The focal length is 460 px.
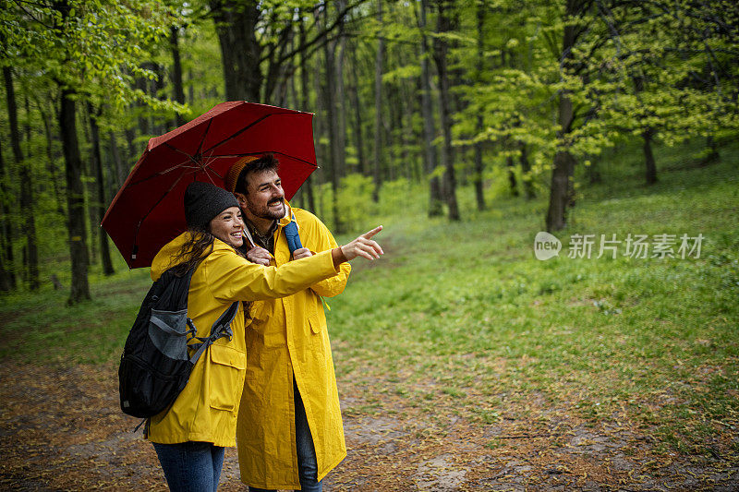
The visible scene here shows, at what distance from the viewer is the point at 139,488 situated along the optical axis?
3764 mm

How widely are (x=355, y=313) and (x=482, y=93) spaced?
12.6m

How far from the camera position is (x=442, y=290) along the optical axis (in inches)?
369

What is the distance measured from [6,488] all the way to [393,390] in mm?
3680

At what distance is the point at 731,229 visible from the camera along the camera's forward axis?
9.48 meters

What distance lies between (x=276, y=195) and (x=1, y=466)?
3945mm

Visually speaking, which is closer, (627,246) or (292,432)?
(292,432)

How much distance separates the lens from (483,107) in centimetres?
1875

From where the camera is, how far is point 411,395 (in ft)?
17.4

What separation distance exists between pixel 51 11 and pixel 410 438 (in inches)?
206

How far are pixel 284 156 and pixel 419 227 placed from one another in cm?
1813

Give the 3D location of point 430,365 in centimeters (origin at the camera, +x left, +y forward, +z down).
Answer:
(-80, 610, 157)

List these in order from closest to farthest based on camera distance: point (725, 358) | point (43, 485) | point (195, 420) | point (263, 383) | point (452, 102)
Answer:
point (195, 420), point (263, 383), point (43, 485), point (725, 358), point (452, 102)

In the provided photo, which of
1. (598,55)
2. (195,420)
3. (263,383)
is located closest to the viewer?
(195,420)

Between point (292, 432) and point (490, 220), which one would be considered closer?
point (292, 432)

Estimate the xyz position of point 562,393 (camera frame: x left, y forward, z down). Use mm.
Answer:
(-1947, 4684, 1494)

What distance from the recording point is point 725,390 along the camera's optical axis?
4.19m

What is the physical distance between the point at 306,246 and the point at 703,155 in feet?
70.7

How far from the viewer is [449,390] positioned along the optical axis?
5.25 metres

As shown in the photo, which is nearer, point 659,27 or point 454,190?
point 659,27

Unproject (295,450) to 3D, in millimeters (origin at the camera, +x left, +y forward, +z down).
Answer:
(369, 2301, 1014)

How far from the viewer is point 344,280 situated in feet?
8.07

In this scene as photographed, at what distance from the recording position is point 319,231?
2516 millimetres
